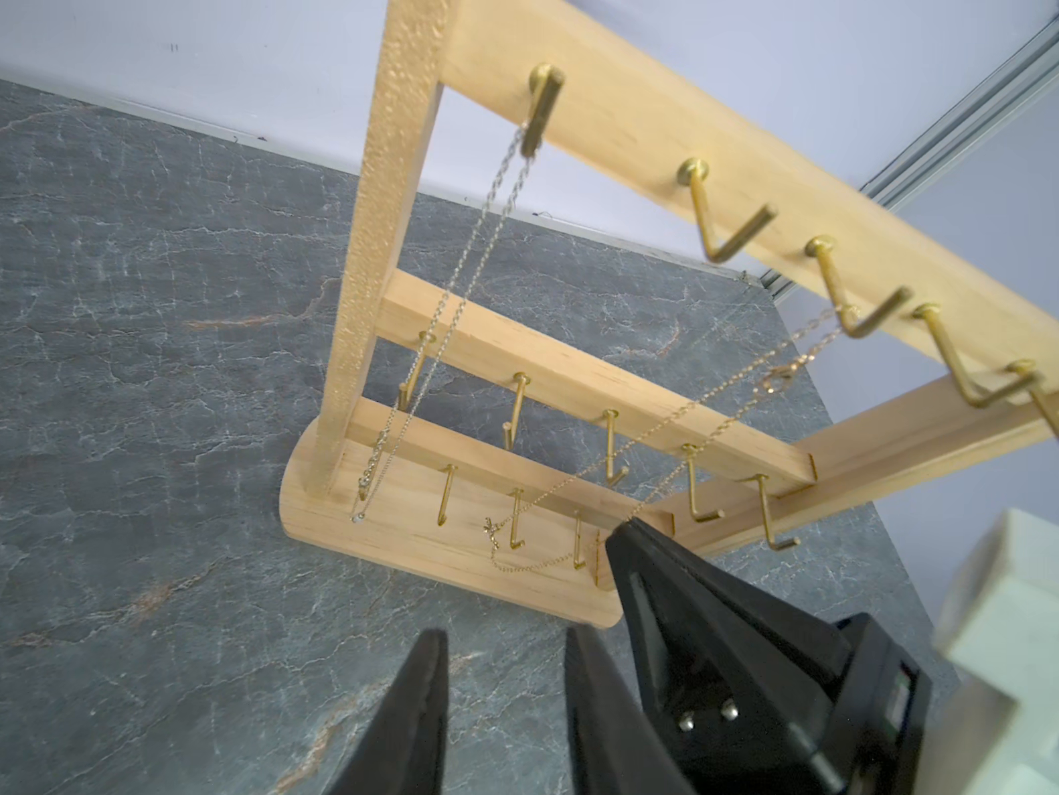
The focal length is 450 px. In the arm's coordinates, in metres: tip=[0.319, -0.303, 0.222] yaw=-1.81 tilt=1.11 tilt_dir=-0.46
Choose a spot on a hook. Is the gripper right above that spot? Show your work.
Hook: pixel (691, 174)
Where the gripper would land: (348, 697)
Error right in the image ≈ 0.022 m
Error up in the image ≈ 0.090 m
Image right, in the arm's axes = (cos(yaw), sin(yaw)) = (cos(-1.81), sin(-1.81)) = (-0.237, -0.972)
Image up, in the arm's axes = (-sin(yaw), cos(yaw)) = (0.972, -0.237)
Move = error right × image right + error up × image up = 0.022 × (-0.237, -0.972) + 0.090 × (0.972, -0.237) = (0.082, -0.043) m
New position = tip + move = (0.319, -0.303) + (0.082, -0.043) = (0.401, -0.346) m
Length of the move = √(0.082² + (-0.043)²) = 0.093 m
Lined up (within 0.02 m)? 0.093 ≥ 0.02, so no
